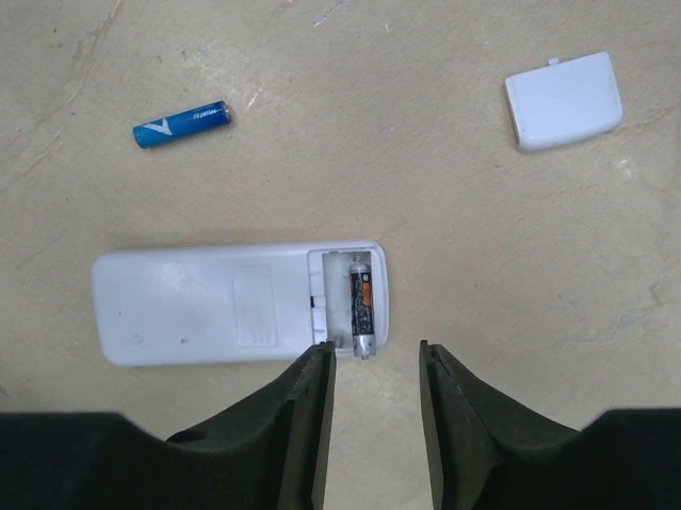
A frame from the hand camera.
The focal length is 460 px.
A ruler laid along the remote control would read about 0.13 m.
Side to side, the width of the remote control is about 0.05 m.
The distance from the camera to the blue battery located at (181,124) comes out to 0.20 m.
The range from the camera to the remote control is 0.21 m.
The dark battery located at (360,309) is at a depth of 0.21 m.
